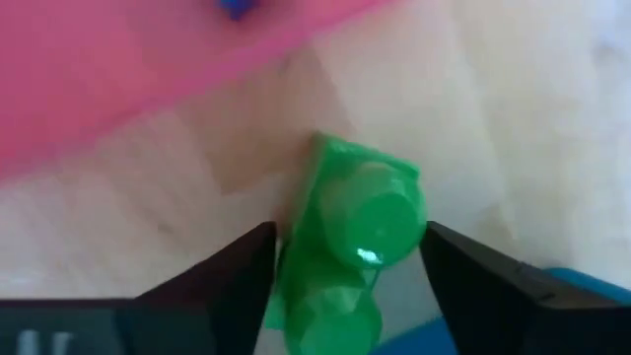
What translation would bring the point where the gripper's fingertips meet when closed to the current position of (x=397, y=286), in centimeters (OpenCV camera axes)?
(2.0, 2.2, 1.2)

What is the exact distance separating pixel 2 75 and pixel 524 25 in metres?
0.159

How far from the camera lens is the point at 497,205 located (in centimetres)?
12.2

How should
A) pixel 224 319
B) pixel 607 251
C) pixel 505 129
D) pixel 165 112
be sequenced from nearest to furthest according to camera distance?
pixel 224 319 → pixel 165 112 → pixel 505 129 → pixel 607 251

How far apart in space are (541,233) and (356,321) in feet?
0.317

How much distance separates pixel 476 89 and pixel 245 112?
0.259 feet

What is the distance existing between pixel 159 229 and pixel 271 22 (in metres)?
0.073

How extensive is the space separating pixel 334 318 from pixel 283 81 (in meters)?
0.069

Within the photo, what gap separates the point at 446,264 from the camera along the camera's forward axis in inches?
3.45

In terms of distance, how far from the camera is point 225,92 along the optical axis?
9.7cm

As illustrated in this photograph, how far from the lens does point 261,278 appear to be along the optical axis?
0.087 m

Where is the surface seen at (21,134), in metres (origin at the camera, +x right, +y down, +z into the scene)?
(-0.084, -0.013, 0.090)

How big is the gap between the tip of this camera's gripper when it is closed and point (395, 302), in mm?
37

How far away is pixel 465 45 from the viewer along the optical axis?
0.349 feet

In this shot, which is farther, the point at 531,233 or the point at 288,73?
the point at 531,233

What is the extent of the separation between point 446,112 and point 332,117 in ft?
0.132

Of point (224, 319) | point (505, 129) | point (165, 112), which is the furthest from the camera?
point (505, 129)

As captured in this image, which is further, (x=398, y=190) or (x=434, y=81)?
(x=434, y=81)

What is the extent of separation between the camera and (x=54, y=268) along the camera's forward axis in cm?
9.9

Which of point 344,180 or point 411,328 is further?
point 411,328

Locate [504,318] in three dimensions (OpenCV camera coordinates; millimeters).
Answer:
(39, 29, 65)

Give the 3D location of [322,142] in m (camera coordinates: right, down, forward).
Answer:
(0.002, -0.012, 0.101)

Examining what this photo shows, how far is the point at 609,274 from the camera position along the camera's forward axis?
0.139 m

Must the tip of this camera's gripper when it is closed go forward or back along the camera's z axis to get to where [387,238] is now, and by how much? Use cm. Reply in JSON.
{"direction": "back", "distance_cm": 3.5}

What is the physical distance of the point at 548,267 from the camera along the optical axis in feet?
0.434

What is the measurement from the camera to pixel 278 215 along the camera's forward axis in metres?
0.108

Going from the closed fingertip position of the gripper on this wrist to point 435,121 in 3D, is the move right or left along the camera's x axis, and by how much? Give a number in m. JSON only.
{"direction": "right", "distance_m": 0.030}
